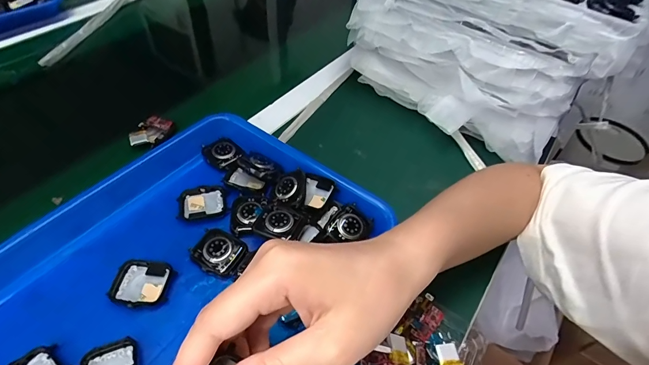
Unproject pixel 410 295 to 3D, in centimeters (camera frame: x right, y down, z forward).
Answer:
(4.5, 6.0, 18.7)

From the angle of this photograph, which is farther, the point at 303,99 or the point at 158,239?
the point at 303,99

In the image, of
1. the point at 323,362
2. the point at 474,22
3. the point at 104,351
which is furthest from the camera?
the point at 474,22

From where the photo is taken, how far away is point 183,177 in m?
0.377

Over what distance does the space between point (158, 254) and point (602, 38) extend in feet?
1.476

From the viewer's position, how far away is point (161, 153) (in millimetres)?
382

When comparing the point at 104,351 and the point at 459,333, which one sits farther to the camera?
the point at 459,333

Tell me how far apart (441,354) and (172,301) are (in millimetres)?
222

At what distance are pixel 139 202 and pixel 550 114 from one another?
445 mm

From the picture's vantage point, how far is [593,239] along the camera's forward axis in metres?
0.252

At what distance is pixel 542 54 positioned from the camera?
0.360 metres

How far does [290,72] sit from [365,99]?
0.610m

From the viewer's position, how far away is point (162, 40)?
5.747ft

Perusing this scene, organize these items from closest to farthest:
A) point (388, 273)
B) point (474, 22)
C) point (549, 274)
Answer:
point (388, 273) → point (549, 274) → point (474, 22)

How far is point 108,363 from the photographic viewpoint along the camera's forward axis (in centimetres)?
25.2

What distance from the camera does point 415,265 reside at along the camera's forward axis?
0.653ft

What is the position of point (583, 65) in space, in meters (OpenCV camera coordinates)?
(0.251, -0.113, 0.343)

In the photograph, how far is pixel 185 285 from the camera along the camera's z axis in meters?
0.298

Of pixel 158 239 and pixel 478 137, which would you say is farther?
pixel 478 137

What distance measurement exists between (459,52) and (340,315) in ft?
1.123

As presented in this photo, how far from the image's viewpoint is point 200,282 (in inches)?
11.79

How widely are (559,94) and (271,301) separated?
1.209ft

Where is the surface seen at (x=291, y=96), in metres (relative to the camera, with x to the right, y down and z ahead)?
(-0.046, -0.121, 0.494)
